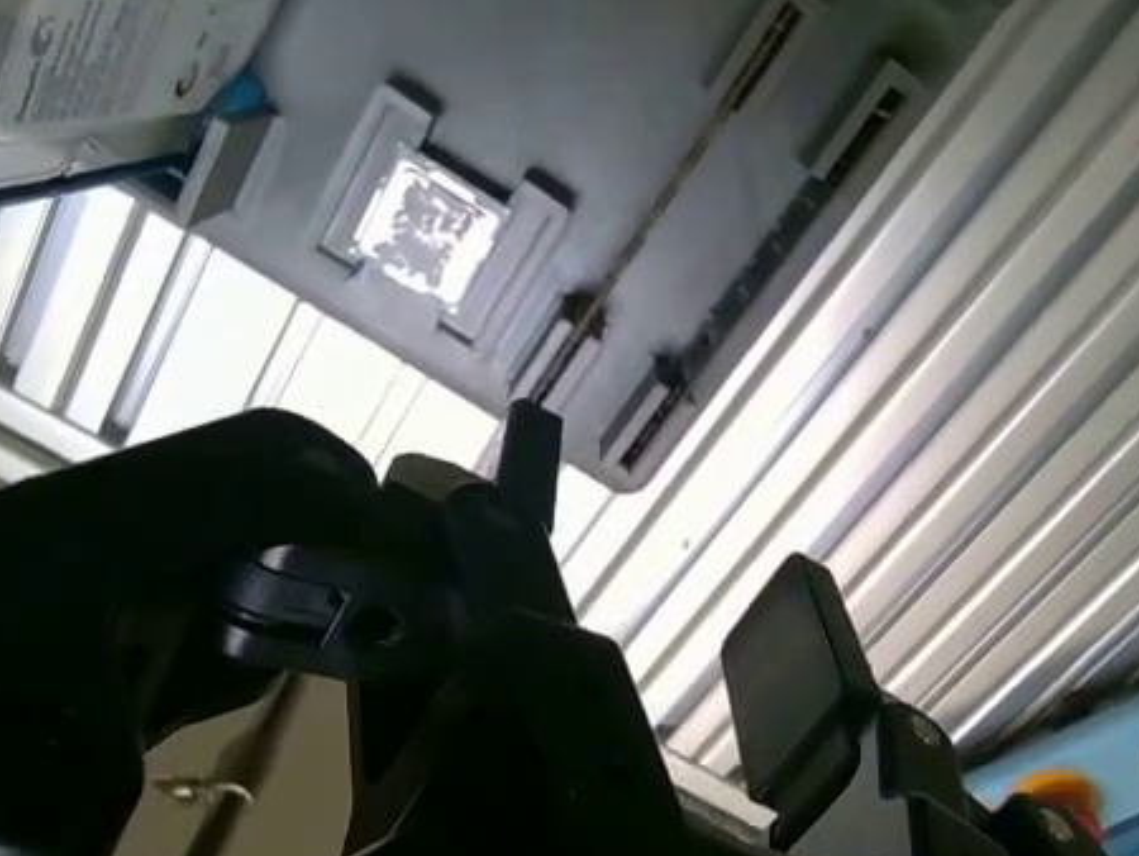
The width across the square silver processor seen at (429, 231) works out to four centimetres.
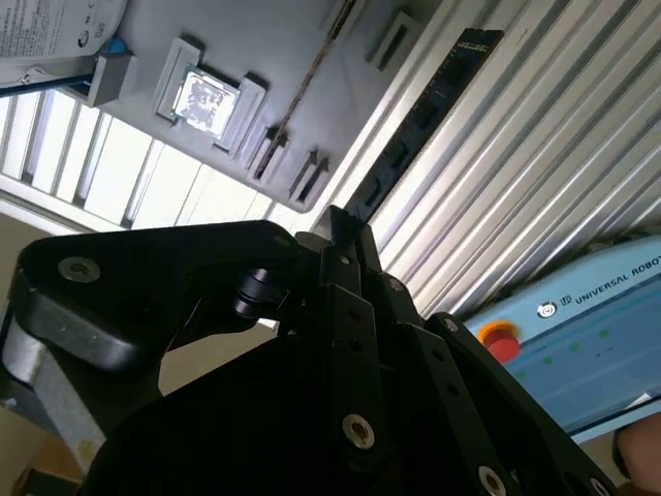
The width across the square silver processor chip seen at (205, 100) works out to four centimetres.
